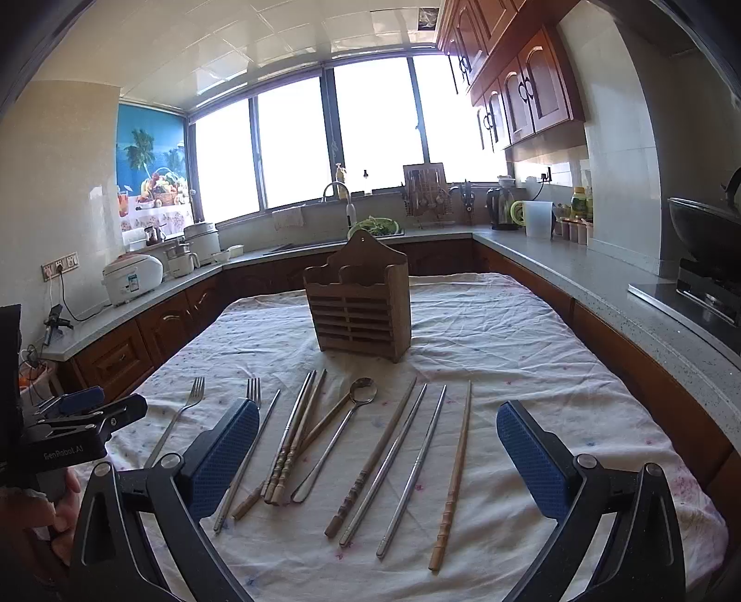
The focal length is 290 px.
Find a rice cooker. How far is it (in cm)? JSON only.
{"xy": [135, 283], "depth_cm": 101.9}
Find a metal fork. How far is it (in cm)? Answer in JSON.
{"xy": [199, 385], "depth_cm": 38.2}
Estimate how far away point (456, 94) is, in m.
1.464
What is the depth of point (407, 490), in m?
0.207
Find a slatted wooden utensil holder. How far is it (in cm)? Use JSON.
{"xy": [359, 295], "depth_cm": 39.6}
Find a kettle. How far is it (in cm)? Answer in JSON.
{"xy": [500, 199], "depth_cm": 129.9}
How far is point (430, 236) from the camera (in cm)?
136.6
